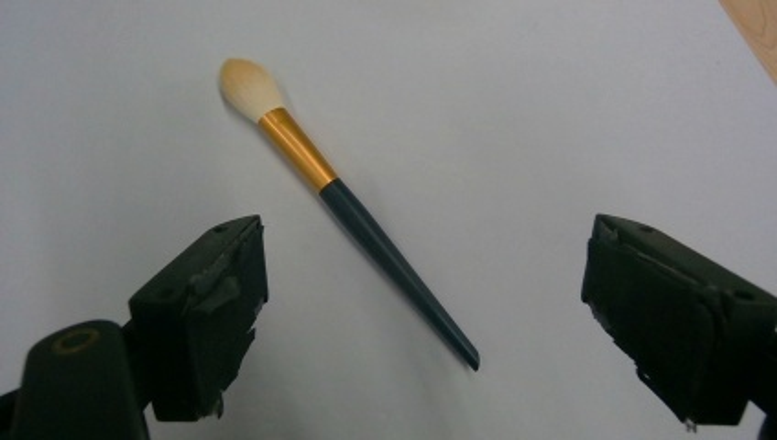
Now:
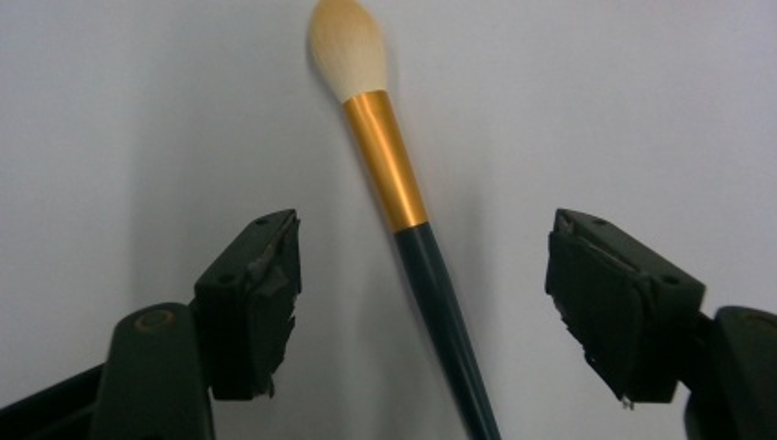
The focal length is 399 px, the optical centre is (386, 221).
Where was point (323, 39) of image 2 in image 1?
[232, 86]
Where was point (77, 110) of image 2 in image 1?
[62, 184]
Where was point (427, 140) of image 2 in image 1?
[323, 132]
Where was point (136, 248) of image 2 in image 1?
[133, 265]
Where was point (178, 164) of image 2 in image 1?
[150, 197]
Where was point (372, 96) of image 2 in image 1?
[275, 112]
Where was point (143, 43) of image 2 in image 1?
[102, 126]
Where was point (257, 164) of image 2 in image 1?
[209, 181]
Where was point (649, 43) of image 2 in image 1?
[445, 37]
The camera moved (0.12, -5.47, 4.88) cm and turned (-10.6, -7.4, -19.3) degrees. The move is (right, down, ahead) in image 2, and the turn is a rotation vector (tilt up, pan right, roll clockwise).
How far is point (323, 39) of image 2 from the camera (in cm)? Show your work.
Same point in image 1: (232, 86)
Lens distortion: small
Without the rotation = (232, 86) rotated by (10.6, 7.4, 19.3) degrees = (345, -34)
Parallax in y = -34 - 39 = -73 px
Pixels from centre = -34 - 221 = -255 px
Depth = (focal length × move down - pixels from centre × move ahead) / parallax = (399 × (-5.47) - (-255) × 4.88) / (-73) = (-2182.53 - (-1244.4)) / (-73) = -938.13 / (-73) = 12.9 cm
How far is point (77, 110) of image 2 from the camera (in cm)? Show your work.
Same point in image 1: (62, 184)
Lens distortion: small
Without the rotation = (62, 184) rotated by (10.6, 7.4, 19.3) degrees = (164, 20)
Parallax in y = 20 - 110 = -90 px
Pixels from centre = 20 - 221 = -201 px
Depth = (focal length × move down - pixels from centre × move ahead) / parallax = (399 × (-5.47) - (-201) × 4.88) / (-90) = (-2182.53 - (-980.88)) / (-90) = -1201.65 / (-90) = 13.4 cm
